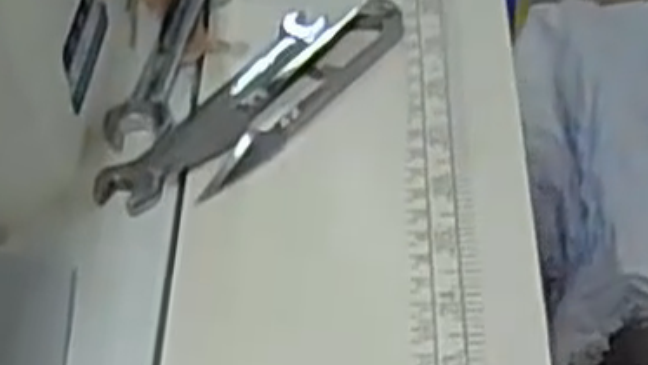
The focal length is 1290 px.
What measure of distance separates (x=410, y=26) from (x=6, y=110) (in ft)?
0.549

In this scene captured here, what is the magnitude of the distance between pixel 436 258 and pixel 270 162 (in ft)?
0.244

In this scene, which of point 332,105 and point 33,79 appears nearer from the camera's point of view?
point 33,79

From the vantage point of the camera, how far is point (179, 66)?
0.497 meters

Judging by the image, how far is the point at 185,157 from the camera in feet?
1.499

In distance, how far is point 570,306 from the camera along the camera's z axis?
82.5 cm

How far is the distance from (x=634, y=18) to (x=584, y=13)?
54 millimetres

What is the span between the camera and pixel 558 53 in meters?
1.151

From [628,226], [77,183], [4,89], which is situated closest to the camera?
[4,89]

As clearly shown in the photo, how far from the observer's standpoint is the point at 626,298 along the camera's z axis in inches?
31.66

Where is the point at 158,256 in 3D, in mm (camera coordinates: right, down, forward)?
(-56, 25, 439)

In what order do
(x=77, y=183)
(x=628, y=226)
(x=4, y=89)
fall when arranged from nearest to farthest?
1. (x=4, y=89)
2. (x=77, y=183)
3. (x=628, y=226)

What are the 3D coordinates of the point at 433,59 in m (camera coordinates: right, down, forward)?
(0.042, -0.047, 0.494)

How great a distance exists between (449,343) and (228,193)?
0.103m

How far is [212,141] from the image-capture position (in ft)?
1.525

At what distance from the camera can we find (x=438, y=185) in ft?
1.464

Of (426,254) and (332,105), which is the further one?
(332,105)

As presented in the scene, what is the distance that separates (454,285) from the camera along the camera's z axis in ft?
1.361

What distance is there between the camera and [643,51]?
1171 mm

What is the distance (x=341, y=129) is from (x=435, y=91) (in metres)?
0.038

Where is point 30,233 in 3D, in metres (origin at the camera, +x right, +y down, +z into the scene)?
(-0.097, 0.017, 0.432)

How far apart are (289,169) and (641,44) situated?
0.797 m

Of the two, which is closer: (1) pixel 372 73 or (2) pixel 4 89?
(2) pixel 4 89
